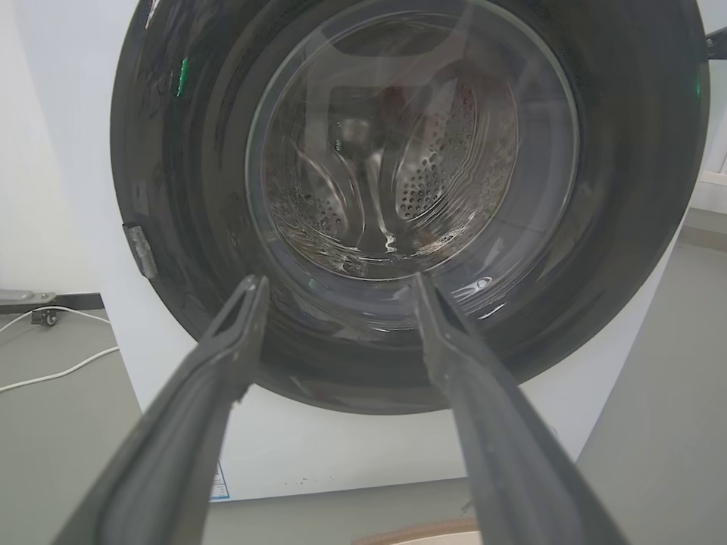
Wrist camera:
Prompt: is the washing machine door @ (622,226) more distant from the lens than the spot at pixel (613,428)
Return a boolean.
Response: false

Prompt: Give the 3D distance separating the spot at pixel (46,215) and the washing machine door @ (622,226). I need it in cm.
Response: 115.4 cm

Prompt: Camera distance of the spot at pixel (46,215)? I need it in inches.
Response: 34.0 in

